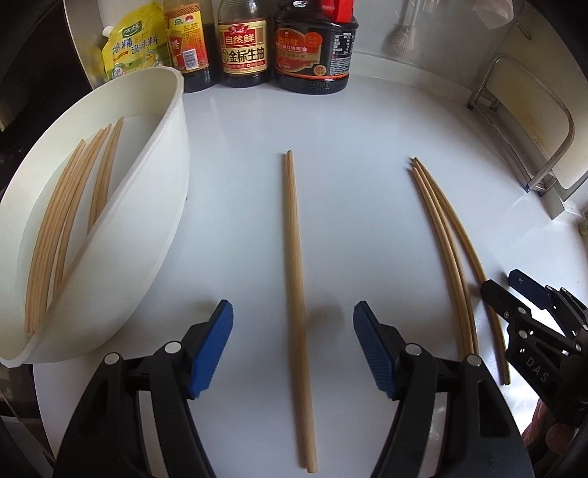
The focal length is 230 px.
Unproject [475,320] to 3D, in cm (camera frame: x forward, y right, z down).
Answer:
(12.8, 14.4, 5.8)

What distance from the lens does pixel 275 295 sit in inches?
5.34

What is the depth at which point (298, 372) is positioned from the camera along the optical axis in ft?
0.381

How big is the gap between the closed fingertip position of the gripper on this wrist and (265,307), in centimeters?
1.7

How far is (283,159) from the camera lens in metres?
0.182

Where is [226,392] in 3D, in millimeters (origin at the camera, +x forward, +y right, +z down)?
(109, -40, 86)

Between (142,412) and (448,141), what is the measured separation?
0.408m

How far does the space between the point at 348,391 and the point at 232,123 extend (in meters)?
0.254

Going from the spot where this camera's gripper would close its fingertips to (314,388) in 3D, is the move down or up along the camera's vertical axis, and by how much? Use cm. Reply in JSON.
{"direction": "down", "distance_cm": 4.8}

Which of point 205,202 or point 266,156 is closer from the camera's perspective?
point 205,202

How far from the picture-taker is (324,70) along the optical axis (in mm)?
201

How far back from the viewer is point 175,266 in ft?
0.461

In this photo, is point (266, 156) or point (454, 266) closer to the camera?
point (454, 266)

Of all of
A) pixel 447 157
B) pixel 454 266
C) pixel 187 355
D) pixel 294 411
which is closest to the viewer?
pixel 187 355

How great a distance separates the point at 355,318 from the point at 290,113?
21.2 centimetres

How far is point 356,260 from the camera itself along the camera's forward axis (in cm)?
14.6

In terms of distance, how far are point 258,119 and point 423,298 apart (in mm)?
225

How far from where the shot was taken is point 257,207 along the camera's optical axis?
0.161m

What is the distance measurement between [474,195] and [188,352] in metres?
0.277

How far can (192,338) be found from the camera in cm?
8.1

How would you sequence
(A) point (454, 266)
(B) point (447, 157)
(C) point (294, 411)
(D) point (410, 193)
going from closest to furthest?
(C) point (294, 411), (A) point (454, 266), (D) point (410, 193), (B) point (447, 157)

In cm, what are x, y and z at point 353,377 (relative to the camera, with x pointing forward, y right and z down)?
(11.5, 3.6, 7.8)

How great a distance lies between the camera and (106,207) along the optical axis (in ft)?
0.207

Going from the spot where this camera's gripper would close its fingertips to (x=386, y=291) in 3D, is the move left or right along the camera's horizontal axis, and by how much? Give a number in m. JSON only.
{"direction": "right", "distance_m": 0.061}

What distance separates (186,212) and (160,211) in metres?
0.056

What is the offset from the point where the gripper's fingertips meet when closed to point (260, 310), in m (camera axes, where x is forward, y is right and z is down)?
(0.001, -0.020, 0.004)

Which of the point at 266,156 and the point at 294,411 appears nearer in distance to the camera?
the point at 294,411
